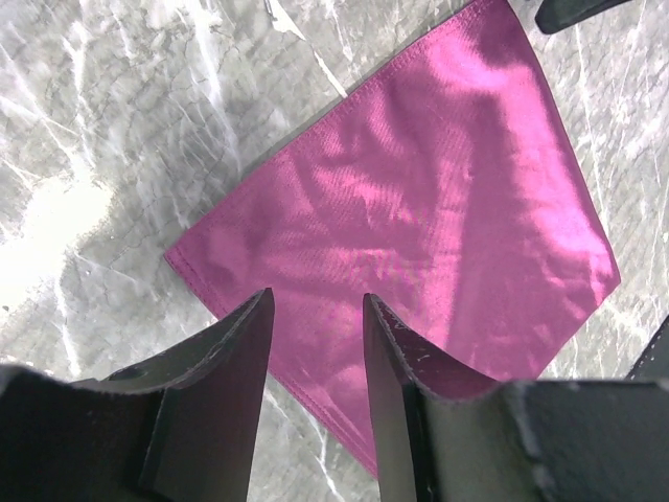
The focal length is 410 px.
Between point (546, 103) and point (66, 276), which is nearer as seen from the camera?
point (66, 276)

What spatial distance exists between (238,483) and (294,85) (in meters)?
0.180

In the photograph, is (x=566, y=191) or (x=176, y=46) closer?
(x=176, y=46)

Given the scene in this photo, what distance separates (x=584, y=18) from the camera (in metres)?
0.198

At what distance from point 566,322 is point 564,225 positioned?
0.081 meters

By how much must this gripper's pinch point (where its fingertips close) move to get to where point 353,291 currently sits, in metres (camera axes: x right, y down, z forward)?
(0.018, 0.005, 0.094)

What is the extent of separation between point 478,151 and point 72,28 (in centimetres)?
22.7

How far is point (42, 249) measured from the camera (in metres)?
0.176

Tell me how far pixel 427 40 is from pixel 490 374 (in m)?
0.234

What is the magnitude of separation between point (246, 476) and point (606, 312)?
14.06 inches

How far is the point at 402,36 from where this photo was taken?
0.758 feet

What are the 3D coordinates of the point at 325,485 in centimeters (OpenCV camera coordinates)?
(-0.5, 14.7, 25.8)

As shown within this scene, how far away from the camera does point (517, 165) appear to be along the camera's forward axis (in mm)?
282

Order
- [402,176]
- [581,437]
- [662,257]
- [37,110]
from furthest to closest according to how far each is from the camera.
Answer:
[662,257] > [402,176] > [37,110] > [581,437]

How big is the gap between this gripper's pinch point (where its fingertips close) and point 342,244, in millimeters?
90

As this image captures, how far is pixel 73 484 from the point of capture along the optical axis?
0.043 metres

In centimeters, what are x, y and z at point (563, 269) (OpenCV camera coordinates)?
(18.2, 1.2, 32.0)

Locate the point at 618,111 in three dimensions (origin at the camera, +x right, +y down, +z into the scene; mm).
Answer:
(224, -112, 317)

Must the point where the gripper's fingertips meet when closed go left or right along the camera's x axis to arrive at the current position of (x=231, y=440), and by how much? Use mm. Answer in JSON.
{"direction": "left", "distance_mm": 17}

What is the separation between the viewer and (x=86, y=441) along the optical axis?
45 mm

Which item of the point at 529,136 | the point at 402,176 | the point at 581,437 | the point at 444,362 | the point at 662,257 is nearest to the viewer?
the point at 581,437

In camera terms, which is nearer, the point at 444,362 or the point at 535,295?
the point at 444,362

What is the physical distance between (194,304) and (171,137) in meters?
0.082

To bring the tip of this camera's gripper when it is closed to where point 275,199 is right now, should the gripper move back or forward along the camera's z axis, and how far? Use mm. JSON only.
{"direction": "forward", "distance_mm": 66}

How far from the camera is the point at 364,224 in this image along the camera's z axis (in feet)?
0.785

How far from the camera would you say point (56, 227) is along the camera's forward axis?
0.580 feet

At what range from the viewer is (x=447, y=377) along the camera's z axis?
76mm
